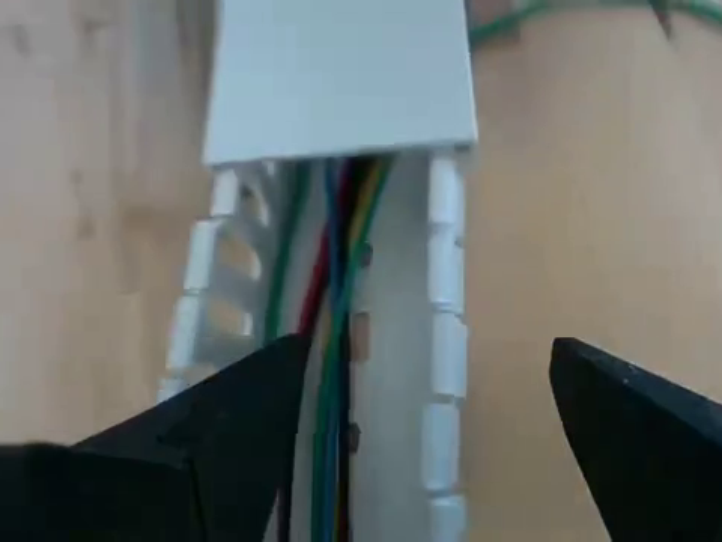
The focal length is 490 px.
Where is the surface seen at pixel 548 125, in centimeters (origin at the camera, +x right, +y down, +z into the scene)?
(6.0, -4.7, 15.4)

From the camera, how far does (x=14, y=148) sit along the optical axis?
0.537 ft

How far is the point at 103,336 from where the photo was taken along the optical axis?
14.5 cm

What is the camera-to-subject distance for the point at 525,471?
0.419 ft

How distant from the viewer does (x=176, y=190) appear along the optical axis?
157 mm

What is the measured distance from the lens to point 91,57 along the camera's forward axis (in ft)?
0.566

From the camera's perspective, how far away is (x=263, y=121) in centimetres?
11.3

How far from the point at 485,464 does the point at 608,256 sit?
2.79 inches

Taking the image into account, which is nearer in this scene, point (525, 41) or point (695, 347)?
point (695, 347)

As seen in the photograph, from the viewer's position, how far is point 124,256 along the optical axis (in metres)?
0.151

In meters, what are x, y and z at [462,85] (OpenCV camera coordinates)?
(0.023, -0.042, 0.109)

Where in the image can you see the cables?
(331, 304)

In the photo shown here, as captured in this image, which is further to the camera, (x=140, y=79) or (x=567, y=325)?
(x=140, y=79)

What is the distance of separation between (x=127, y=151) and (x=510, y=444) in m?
0.148

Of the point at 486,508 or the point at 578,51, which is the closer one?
the point at 486,508

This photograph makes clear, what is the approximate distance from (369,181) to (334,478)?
8.2 cm

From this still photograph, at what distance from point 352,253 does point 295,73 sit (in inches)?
1.94

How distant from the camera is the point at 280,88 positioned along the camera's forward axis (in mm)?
116
